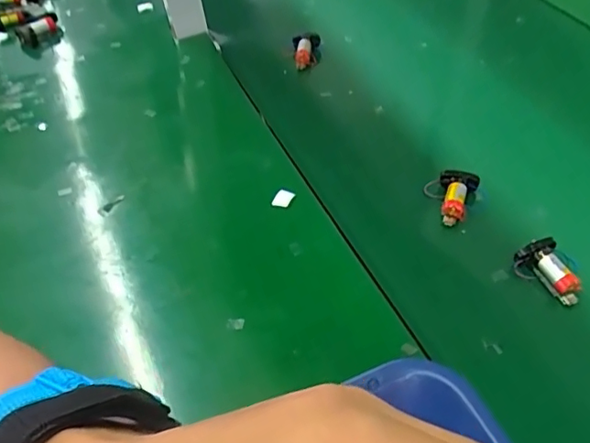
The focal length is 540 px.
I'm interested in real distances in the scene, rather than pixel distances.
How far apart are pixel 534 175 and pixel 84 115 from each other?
18.07 inches

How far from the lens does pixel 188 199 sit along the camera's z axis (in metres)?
0.49

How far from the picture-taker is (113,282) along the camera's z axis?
431 mm

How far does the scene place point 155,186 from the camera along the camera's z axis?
0.50 m

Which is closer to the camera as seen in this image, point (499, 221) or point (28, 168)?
point (499, 221)

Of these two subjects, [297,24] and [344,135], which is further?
[297,24]

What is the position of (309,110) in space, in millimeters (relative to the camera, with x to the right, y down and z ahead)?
(16, -125, 606)

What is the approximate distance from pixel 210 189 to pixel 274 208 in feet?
0.22

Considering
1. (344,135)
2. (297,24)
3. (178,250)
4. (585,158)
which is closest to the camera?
(178,250)

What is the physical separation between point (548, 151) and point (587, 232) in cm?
9.8

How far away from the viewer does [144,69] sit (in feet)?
2.04

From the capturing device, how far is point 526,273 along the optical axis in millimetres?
416

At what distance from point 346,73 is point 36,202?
13.72 inches

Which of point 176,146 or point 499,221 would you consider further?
point 176,146

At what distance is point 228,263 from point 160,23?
1.351ft

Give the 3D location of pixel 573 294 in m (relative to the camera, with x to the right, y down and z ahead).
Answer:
(0.206, 0.054, 0.401)

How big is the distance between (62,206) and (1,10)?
0.37 meters

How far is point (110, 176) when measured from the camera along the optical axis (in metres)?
0.51

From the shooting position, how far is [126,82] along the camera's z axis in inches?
23.73

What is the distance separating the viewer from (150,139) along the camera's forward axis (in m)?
0.55

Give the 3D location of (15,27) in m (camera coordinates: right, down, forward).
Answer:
(-0.367, -0.254, 0.710)

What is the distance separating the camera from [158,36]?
0.69 meters

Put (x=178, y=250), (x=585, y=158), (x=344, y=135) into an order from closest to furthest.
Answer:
(x=178, y=250) < (x=585, y=158) < (x=344, y=135)
